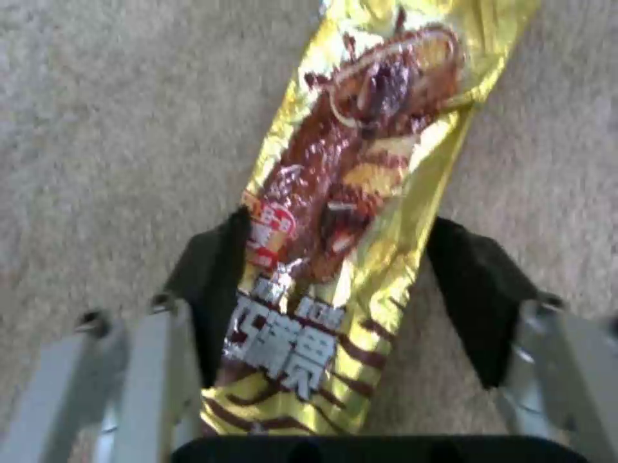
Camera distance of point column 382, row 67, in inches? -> 5.1 inches or so.
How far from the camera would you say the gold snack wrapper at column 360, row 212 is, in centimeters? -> The camera is 12.1 centimeters from the gold snack wrapper at column 360, row 212.
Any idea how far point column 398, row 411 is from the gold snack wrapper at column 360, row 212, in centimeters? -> Roughly 6.0 centimeters.
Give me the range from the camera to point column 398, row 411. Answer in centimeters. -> That's 12.1 centimeters.
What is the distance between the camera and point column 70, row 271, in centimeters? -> Point column 70, row 271 sits about 13.2 centimeters away.
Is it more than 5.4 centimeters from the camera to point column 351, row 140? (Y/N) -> Y
